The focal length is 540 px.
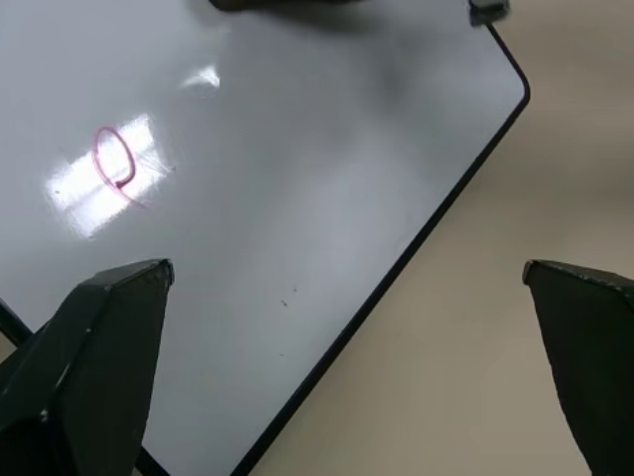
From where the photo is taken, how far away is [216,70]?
18.2 cm

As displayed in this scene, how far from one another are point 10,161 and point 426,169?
0.15m

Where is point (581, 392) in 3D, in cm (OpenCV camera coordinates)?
(4.2, 2.4, 8.5)

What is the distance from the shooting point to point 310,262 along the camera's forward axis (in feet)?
0.62

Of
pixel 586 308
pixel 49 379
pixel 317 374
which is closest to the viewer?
pixel 49 379

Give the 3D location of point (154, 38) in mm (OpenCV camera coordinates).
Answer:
(-53, -65, 172)

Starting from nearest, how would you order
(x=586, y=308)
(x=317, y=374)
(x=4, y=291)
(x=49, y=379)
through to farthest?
(x=49, y=379), (x=586, y=308), (x=4, y=291), (x=317, y=374)

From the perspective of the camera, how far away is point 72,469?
0.203 feet

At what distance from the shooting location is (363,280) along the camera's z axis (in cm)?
20.1

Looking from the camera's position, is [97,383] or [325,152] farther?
[325,152]

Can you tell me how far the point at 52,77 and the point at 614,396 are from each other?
0.510 feet

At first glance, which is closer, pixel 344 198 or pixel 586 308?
pixel 586 308

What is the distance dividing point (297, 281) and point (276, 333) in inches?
0.78

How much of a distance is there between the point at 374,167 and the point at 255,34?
6.7cm

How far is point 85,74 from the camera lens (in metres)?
0.16

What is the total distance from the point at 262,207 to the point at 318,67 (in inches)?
2.47

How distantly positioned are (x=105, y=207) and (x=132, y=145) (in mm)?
22

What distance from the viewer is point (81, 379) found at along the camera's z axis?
63mm

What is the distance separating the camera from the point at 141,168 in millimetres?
161

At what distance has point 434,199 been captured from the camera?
0.747ft

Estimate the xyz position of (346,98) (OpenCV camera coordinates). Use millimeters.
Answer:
(12, -55, 211)

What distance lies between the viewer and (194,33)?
7.11 inches

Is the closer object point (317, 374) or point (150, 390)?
point (150, 390)
